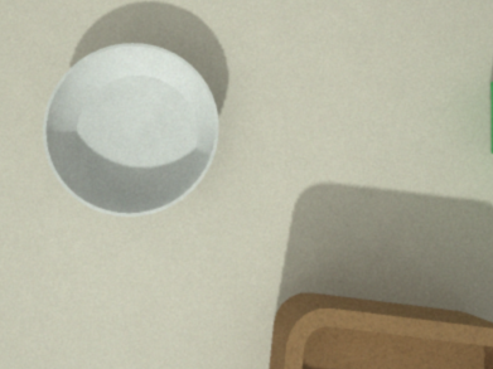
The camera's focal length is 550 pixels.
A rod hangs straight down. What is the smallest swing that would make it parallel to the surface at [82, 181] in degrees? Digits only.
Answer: 28
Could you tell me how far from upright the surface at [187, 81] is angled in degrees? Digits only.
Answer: 25
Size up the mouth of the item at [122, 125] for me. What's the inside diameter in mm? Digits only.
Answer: 75
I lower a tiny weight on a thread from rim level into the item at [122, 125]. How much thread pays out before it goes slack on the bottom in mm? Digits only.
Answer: 19
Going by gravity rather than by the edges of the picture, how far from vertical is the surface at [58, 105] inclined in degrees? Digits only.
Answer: 20
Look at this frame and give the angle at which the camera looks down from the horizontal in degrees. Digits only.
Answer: 85
